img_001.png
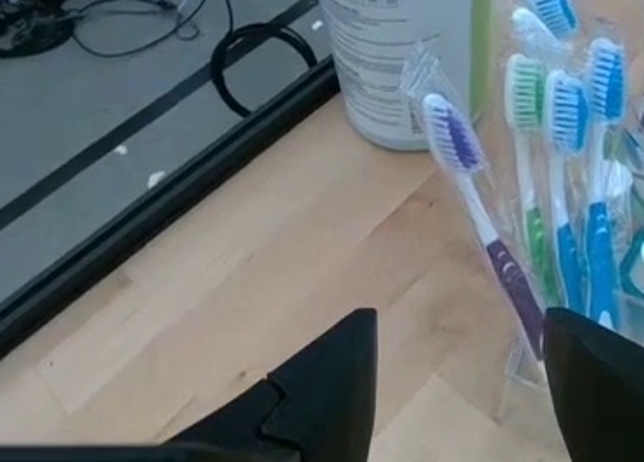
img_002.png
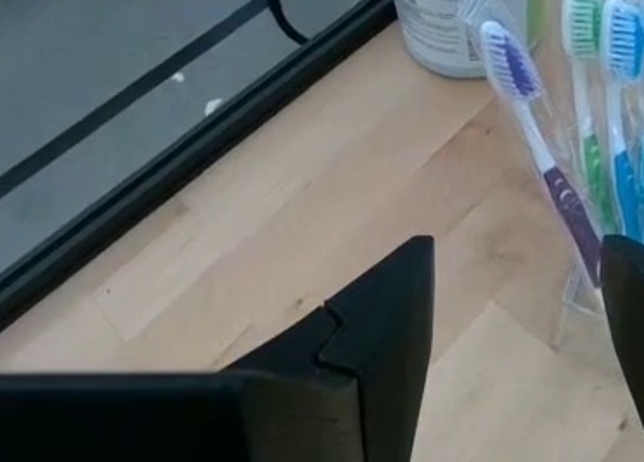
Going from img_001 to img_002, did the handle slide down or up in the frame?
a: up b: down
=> a: up
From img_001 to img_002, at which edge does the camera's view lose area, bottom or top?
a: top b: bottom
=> a: top
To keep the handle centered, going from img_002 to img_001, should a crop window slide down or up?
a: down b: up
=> a: down
